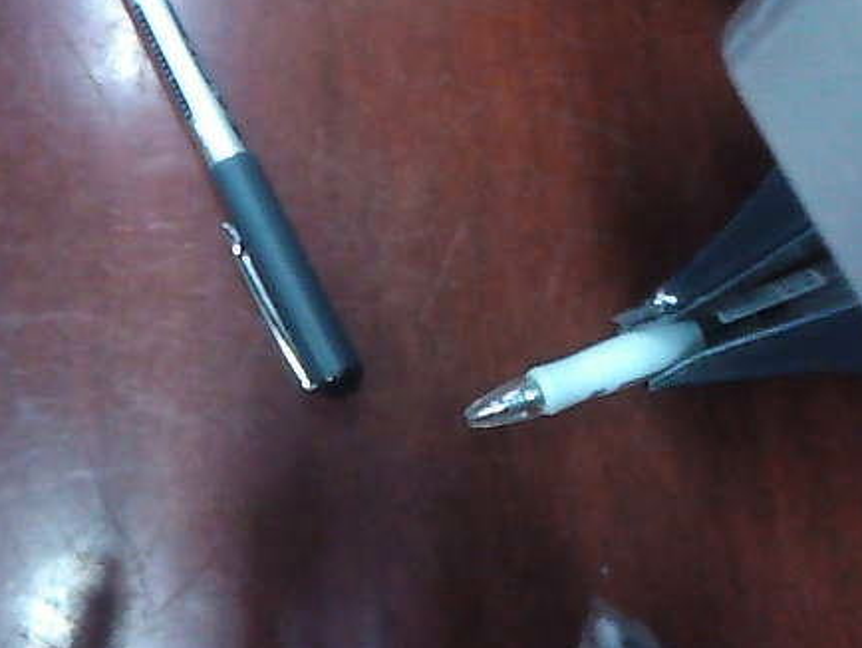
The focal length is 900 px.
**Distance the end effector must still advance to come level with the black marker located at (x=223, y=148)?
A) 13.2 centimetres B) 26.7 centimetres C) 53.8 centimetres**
A) 13.2 centimetres

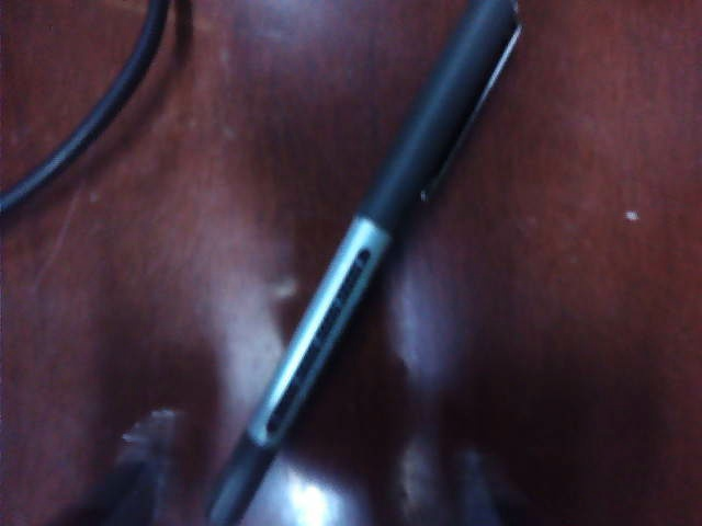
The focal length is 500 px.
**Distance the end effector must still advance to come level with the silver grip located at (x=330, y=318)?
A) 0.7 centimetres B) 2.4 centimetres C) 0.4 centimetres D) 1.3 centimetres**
B) 2.4 centimetres

